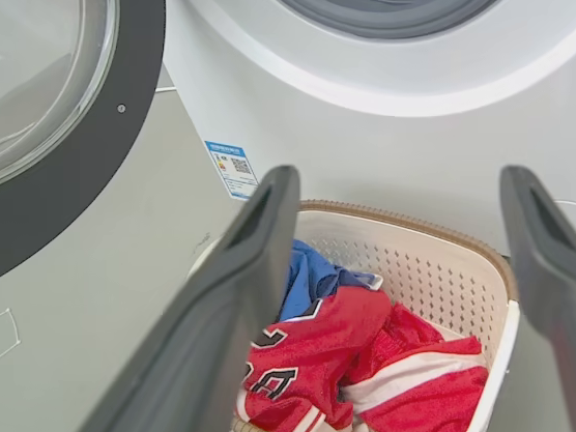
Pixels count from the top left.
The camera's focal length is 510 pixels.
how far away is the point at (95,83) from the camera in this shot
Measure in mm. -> The depth is 510 millimeters.
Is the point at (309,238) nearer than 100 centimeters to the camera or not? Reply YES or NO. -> YES
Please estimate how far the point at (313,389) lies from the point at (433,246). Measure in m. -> ~0.179 meters
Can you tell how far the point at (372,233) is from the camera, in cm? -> Depth: 57.2 centimeters.
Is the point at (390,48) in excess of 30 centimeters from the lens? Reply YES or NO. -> YES
